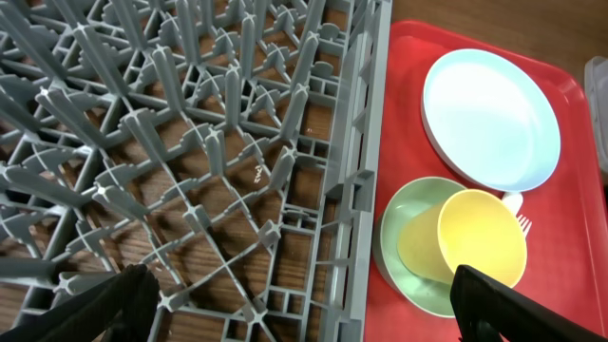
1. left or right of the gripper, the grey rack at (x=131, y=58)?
Left.
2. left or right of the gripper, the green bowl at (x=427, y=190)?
Right.
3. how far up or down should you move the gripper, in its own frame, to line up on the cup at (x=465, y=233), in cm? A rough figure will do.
Down by 10 centimetres.
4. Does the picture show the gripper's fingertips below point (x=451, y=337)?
No.
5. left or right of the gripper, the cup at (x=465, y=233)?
Right.
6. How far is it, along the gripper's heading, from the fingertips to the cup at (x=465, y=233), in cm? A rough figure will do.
15 centimetres.
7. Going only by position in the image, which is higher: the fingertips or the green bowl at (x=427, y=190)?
The green bowl at (x=427, y=190).
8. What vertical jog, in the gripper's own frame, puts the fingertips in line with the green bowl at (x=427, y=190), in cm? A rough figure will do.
Down by 7 centimetres.
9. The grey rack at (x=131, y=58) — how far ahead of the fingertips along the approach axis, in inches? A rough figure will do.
9 inches.
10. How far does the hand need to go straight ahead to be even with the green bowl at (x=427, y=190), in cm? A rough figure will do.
19 centimetres.
